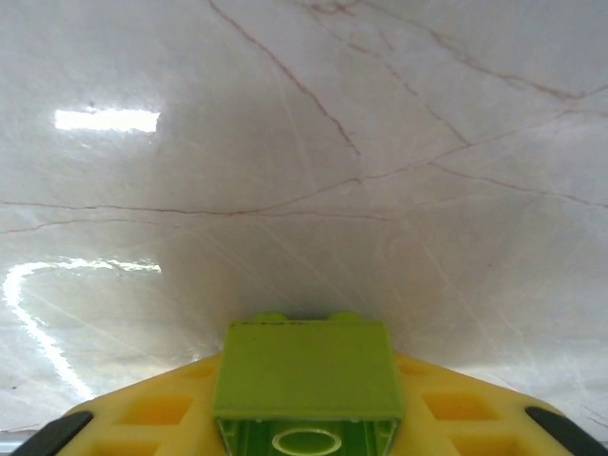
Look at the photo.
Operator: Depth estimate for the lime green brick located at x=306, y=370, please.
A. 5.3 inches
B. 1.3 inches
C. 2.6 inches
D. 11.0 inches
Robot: C
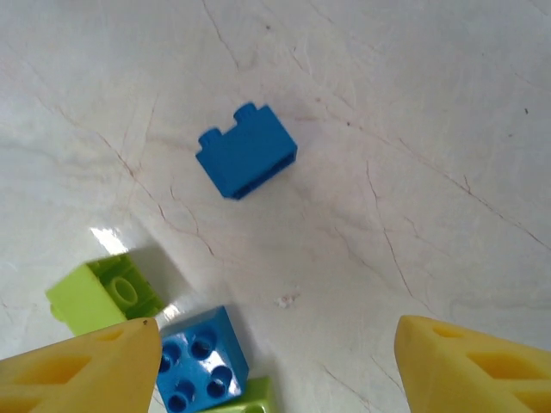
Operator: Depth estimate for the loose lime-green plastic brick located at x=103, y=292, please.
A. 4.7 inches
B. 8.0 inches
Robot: A
